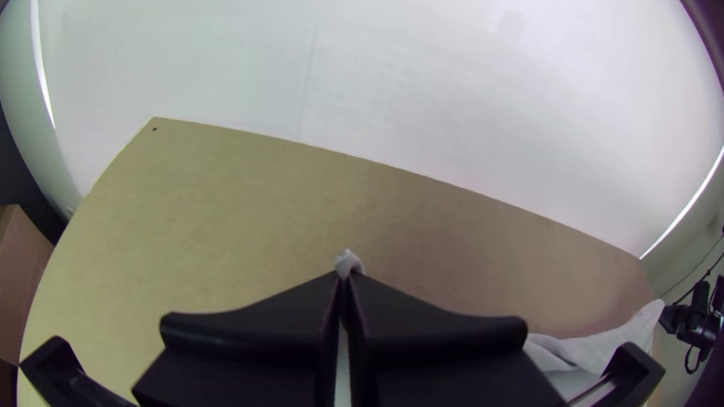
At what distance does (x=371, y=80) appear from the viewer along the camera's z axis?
0.830ft

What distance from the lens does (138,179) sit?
0.657 ft

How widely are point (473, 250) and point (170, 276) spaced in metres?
0.29

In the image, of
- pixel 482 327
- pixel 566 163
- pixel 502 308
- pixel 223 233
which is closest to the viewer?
pixel 482 327

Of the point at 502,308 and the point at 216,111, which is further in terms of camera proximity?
the point at 216,111

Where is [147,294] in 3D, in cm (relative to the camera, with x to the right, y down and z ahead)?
(-16.2, 7.0, 14.3)

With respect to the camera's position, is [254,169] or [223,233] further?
[254,169]

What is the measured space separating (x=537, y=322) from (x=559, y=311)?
55mm

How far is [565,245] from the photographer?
32.9 cm

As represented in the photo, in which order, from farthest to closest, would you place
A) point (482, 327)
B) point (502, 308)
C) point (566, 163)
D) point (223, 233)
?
1. point (566, 163)
2. point (502, 308)
3. point (223, 233)
4. point (482, 327)

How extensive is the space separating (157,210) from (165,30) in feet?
0.70

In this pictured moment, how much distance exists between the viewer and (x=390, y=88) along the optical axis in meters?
0.26

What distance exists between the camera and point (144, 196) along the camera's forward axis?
192 millimetres

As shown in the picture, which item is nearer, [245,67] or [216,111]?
[245,67]

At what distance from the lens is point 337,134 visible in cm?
30.0

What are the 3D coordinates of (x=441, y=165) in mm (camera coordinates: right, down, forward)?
(101, -48, 323)

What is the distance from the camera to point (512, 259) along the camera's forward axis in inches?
10.75

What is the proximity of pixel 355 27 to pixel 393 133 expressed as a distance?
0.13 m

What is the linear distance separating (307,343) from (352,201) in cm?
22.4

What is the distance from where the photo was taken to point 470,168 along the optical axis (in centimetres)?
32.3

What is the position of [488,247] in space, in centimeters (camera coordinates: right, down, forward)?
(14.5, 4.9, 27.4)

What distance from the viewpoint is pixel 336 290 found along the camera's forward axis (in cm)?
8.0

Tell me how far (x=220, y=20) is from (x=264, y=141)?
152mm
